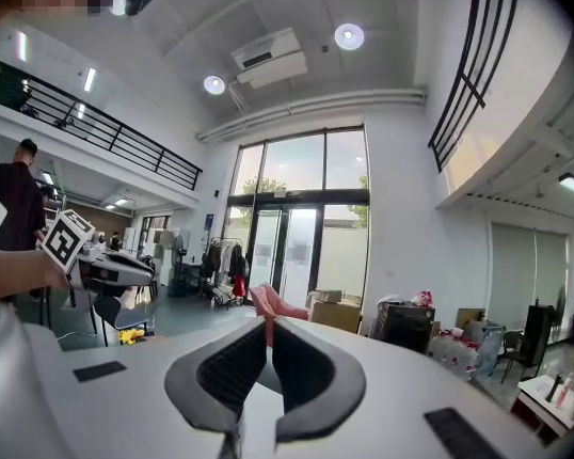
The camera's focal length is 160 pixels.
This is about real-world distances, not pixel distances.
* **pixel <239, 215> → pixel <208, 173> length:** 183 cm.
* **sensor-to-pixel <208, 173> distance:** 458 cm.
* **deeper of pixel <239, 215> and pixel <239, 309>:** Pixel <239, 215>.
